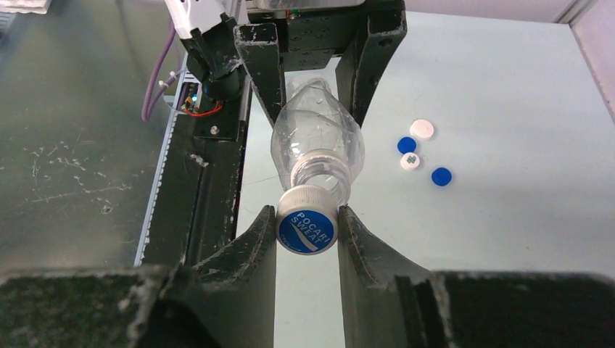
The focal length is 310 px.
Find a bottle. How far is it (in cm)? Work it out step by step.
Pixel: (317, 138)
Edges: (277, 169), (363, 162)
Apparent size = sqrt((363 - 277)^2 + (169 - 162)^2) = 86 px
Real size ≈ 5.1 cm
Distance from the camera = focal length * real size / apparent size = 310 * 5.1 / 86 = 18.4 cm
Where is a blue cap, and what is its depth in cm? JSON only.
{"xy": [441, 175], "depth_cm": 52.3}
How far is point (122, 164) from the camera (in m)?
0.491
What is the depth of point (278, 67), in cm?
17.3
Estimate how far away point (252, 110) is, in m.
0.557
